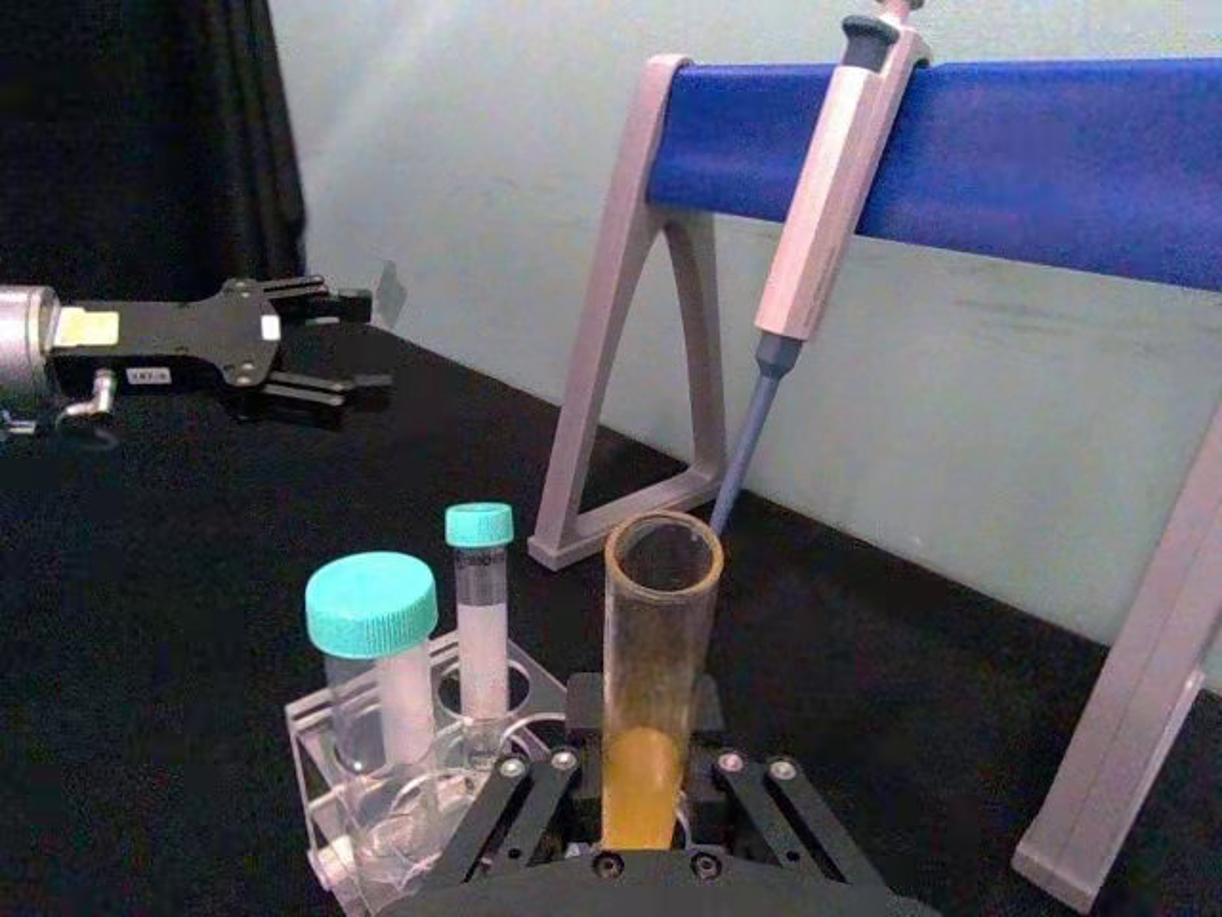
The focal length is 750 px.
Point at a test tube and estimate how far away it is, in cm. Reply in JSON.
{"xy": [478, 526], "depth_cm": 23.8}
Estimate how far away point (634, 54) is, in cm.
51.2
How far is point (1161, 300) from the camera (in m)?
0.340
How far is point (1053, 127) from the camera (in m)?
0.254
